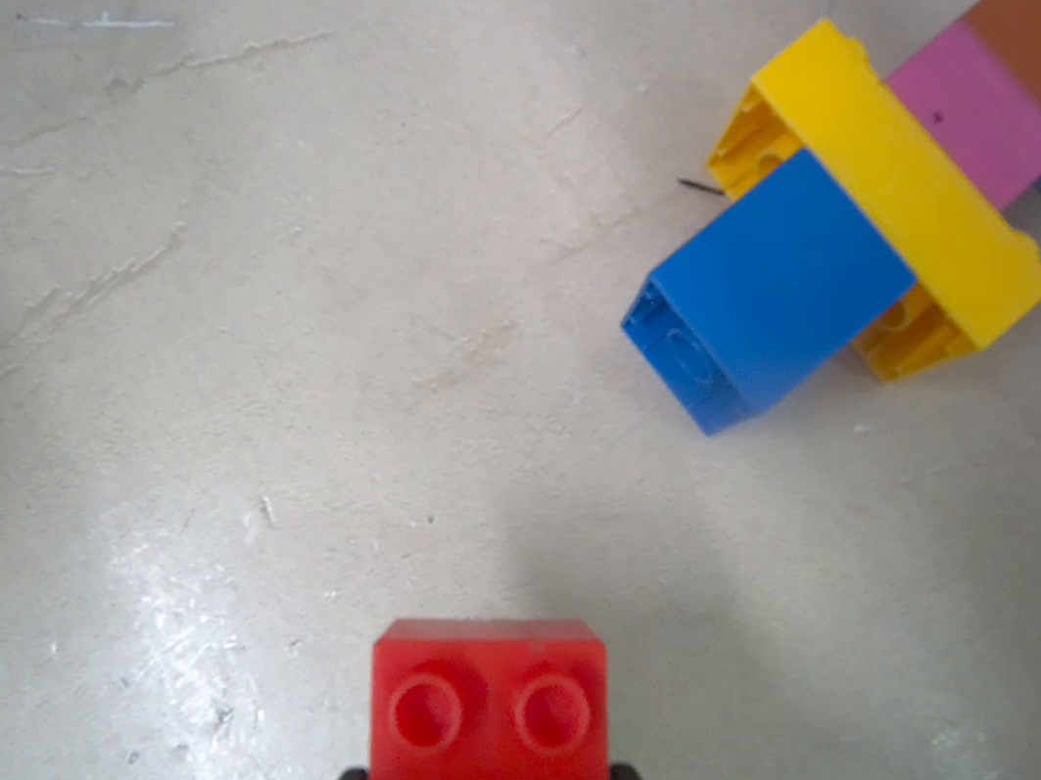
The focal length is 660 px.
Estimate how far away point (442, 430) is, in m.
0.151
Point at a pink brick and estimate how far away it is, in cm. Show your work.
Position in the image: (955, 84)
Endpoints: (922, 50), (1038, 178)
Apparent span = √((1038 − 922)² + (178 − 50)²) = 173 px
Real span ≈ 3.1 cm
Distance = focal length × real span ÷ apparent span = 660 × 3.1 ÷ 173 = 11.8 cm
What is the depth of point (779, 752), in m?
0.141
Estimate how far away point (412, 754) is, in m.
0.087
